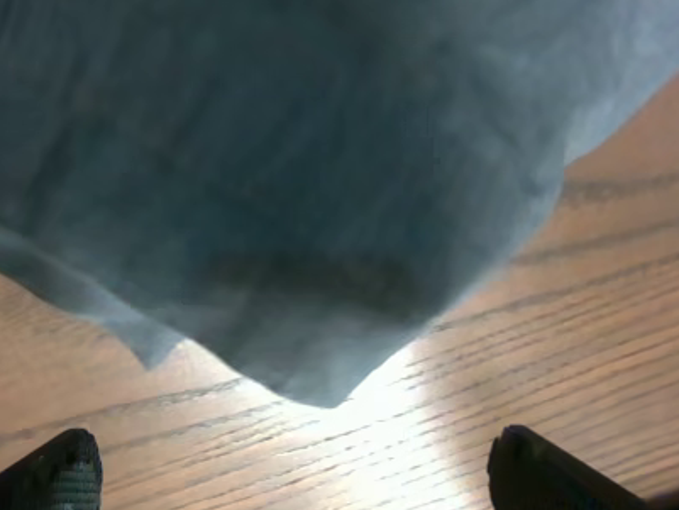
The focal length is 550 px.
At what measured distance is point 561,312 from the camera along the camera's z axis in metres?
0.161

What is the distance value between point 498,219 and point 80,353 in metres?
0.109

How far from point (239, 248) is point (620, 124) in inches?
3.81

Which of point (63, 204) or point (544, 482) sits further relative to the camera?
point (63, 204)

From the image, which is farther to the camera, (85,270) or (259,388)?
(259,388)

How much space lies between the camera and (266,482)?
167mm

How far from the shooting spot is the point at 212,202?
0.392 ft

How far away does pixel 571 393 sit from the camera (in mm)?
176

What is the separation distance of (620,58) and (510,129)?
0.090ft

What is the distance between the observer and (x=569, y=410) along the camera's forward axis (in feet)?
0.589

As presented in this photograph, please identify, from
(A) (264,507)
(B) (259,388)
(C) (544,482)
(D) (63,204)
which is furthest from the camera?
(A) (264,507)

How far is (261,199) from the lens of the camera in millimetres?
121

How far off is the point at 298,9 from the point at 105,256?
0.217 ft

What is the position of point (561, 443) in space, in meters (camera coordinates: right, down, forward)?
(0.073, 0.062, 0.185)

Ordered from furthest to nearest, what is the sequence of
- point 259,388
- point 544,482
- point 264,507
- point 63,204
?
point 264,507 > point 259,388 > point 63,204 > point 544,482

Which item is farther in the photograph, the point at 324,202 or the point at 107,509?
the point at 107,509

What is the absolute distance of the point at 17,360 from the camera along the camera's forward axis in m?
0.133

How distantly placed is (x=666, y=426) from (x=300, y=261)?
147 millimetres

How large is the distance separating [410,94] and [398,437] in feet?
0.340

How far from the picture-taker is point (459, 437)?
0.574 ft

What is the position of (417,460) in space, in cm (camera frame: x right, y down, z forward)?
(2.4, 6.5, 17.6)

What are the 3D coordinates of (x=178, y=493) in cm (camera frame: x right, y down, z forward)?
(-4.9, 7.3, 16.2)

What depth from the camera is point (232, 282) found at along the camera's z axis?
125mm
